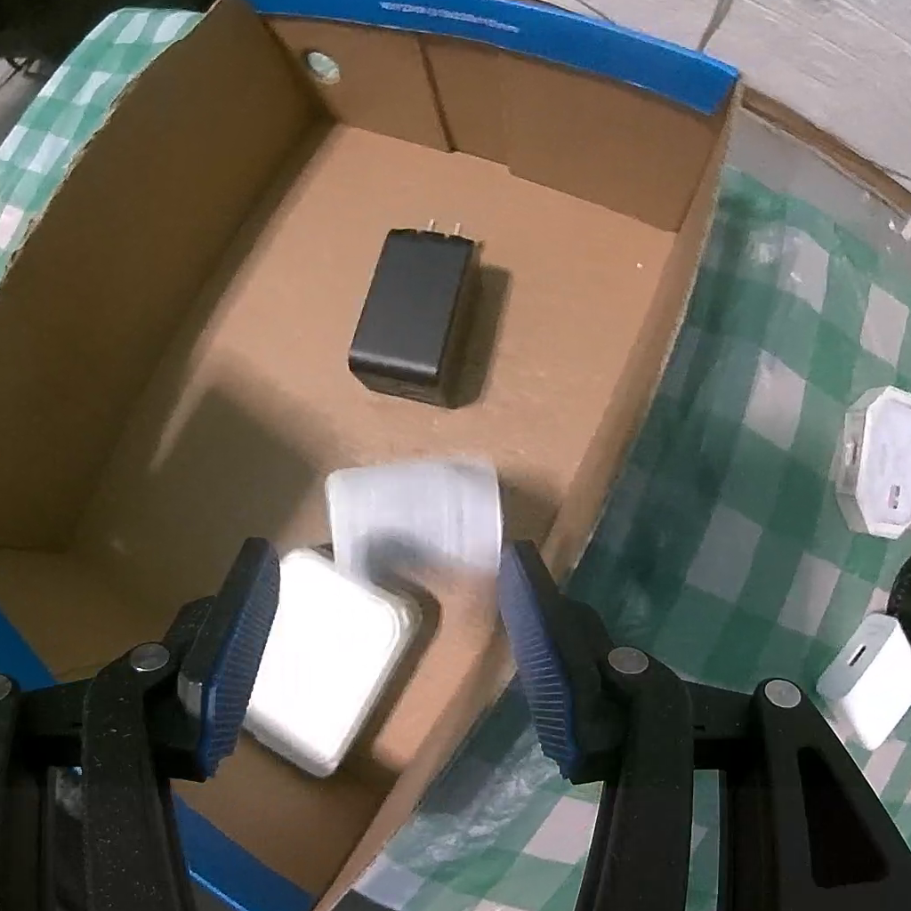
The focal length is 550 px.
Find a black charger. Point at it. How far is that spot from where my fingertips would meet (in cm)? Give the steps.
Where the fingertips would meet: at (391, 568), depth ≈ 12.9 cm
Black charger: at (407, 349), depth ≈ 20.9 cm
Forward = object depth − fingertip depth = 20.9 − 12.9 = 8.0 cm
Right of the fingertips ≈ 0.7 cm
Down from the fingertips ≈ -6.2 cm
Straight-line distance = √(forward² + right² + down²) = √(8.0² + 0.7² + (-6.2)²) = 10.1 cm
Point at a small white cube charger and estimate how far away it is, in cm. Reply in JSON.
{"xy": [338, 641], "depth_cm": 20.1}
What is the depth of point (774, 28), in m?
0.446
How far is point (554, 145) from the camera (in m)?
0.218
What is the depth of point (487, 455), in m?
0.231
